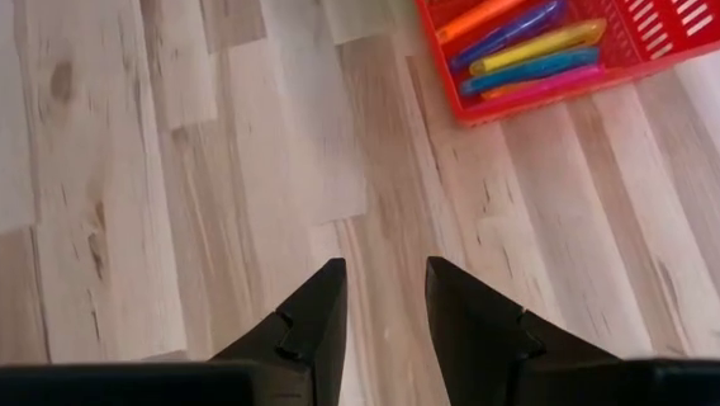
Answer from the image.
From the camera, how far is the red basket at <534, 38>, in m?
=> 0.264
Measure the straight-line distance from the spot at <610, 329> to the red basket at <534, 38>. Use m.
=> 0.182
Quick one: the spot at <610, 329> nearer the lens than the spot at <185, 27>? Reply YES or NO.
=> YES
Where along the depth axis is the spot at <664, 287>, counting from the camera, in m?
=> 0.241
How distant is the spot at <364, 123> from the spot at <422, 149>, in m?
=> 0.042
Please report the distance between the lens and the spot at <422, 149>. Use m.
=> 0.266
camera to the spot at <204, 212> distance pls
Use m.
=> 0.268
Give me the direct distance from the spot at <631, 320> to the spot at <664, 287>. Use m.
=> 0.028
